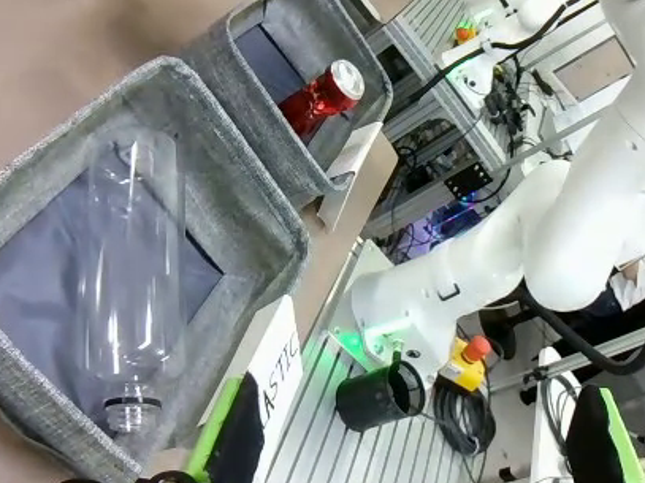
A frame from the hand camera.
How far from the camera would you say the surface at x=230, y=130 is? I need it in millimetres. roughly 491 mm
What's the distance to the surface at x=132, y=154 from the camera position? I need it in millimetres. roughly 508 mm
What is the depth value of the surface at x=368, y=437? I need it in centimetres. roughly 81.3 cm
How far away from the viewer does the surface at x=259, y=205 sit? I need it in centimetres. roughly 52.6 cm
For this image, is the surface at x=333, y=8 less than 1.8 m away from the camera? yes
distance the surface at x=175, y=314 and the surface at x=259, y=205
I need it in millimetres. roughly 125 mm
